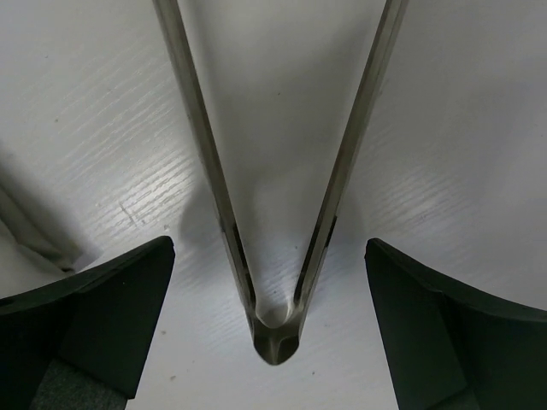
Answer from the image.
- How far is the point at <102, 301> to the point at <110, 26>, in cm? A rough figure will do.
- approx 10 cm
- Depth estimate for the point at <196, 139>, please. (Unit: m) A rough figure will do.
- 0.14 m from the camera.
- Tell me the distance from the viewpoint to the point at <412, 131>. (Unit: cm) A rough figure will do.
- The camera is 14 cm from the point at <412, 131>.
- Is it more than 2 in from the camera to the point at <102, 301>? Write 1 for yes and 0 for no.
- 1
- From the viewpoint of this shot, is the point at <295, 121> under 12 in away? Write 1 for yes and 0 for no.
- 1
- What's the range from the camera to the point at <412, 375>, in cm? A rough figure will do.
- It's about 10 cm away.
